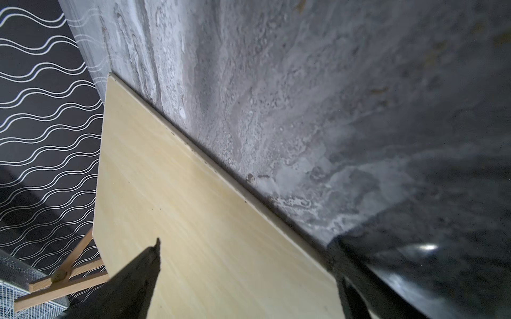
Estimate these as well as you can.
What's the left-right separation from the fingertips to the pale board seen at (x=207, y=234)?
Answer: left: 3.6 centimeters
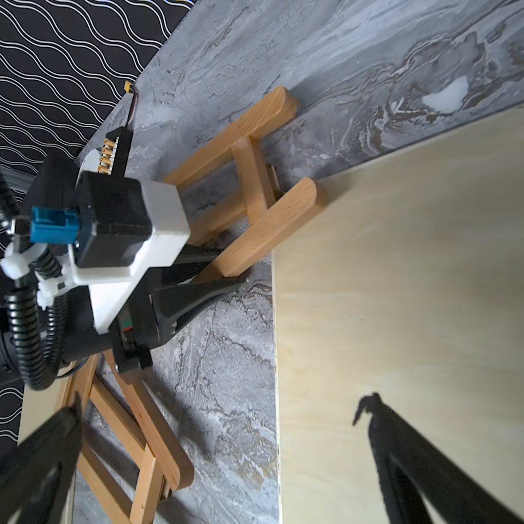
What's the left-right separation from the fingertips to the leg seen at (x=274, y=222)?
Answer: right: 3.2 centimeters
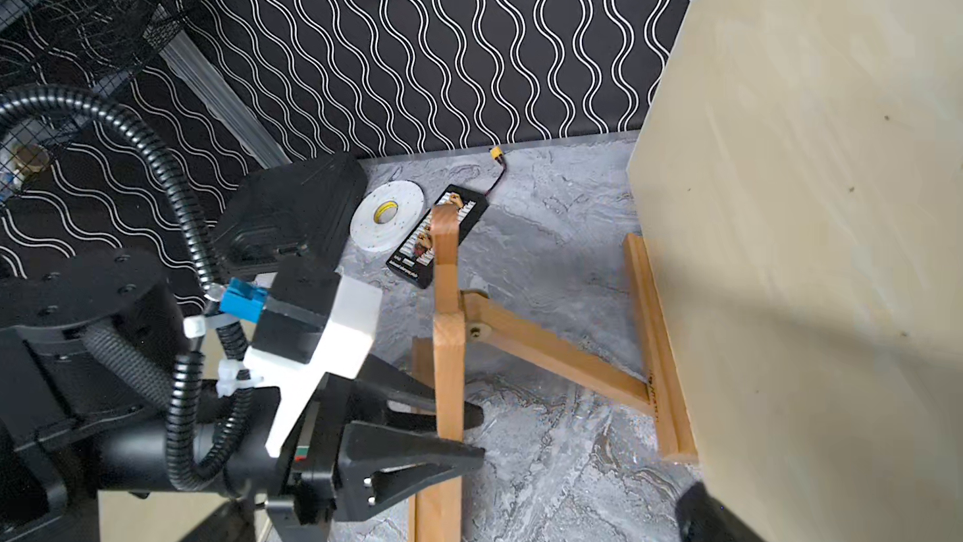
What's the left-right separation from the fingertips to the ledge strip seen at (x=659, y=353)?
Answer: right: 14.5 centimeters
